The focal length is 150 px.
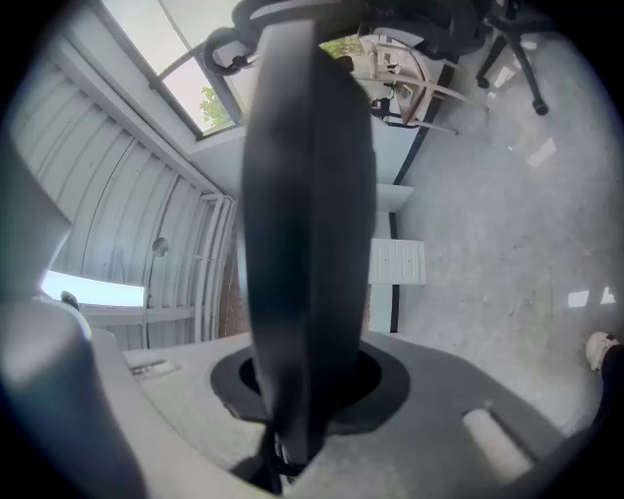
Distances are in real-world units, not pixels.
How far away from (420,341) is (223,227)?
2.843 metres

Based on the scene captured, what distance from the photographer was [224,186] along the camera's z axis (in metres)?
2.061

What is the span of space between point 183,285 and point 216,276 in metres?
0.537

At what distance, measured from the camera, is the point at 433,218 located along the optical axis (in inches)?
40.31

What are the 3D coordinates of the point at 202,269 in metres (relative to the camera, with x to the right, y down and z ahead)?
(-1.485, 0.253, 1.689)

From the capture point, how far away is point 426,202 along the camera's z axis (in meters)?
1.110

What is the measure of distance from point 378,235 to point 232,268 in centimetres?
217.3

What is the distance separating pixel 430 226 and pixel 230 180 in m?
2.560

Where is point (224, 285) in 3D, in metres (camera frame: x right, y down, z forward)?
(-1.387, 0.539, 2.068)

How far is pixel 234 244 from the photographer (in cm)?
220.3

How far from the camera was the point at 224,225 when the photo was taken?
6.890 feet

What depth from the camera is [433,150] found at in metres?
0.901

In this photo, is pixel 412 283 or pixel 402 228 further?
pixel 402 228

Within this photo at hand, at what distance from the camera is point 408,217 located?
4.882 ft

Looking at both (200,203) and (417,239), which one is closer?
(417,239)

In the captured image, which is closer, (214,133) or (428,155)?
(428,155)

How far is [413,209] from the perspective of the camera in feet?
4.440
